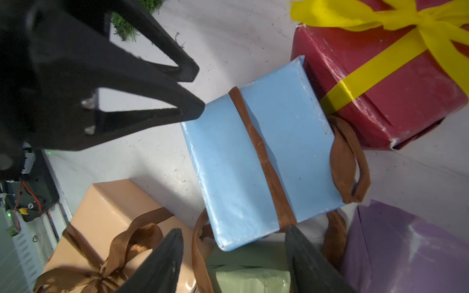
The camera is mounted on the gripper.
Query: What advance is still needed to bring the fingertips level with the brown ribbon @ (x=140, y=238)?
Result: about 5.1 centimeters
Query: Per the end effector's camera, does it need to go up or down to point at the dark red box @ (x=406, y=105)?
Result: up
Query: how do i move the hand so it points straight at the brown ribbon @ (x=140, y=238), left/right and up/down
Result: 9.8 centimeters left / 7.5 centimeters down
Query: How far in front of the end effector tip, along its axis, is the dark red box @ (x=406, y=105)?
Result: about 7.2 centimeters
Query: In order to align with the dark red box @ (x=406, y=105), should the arm translate left or right?
Result: right
